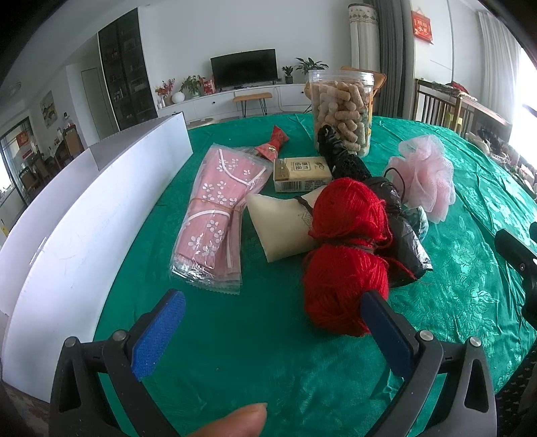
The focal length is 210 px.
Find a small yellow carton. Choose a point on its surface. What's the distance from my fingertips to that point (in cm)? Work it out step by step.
Where the fingertips would meet: pixel (270, 286), depth: about 13.1 cm
Small yellow carton: pixel (302, 173), depth: about 26.0 cm
Ahead = object depth - fingertip depth = 26.0 - 13.1 = 12.9 cm
Right of the fingertips: about 4.1 cm
Down from the fingertips: about -11.1 cm
Distance = sqrt(ahead^2 + right^2 + down^2) = sqrt(12.9^2 + 4.1^2 + (-11.1)^2) = 17.5 cm
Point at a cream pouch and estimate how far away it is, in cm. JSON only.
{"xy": [285, 229], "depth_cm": 18.4}
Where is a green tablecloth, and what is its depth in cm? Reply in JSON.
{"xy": [255, 353], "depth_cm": 13.6}
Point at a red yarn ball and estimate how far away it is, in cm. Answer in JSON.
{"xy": [346, 255], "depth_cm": 12.5}
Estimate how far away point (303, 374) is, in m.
0.121
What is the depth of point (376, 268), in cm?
11.8
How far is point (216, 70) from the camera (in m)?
2.174
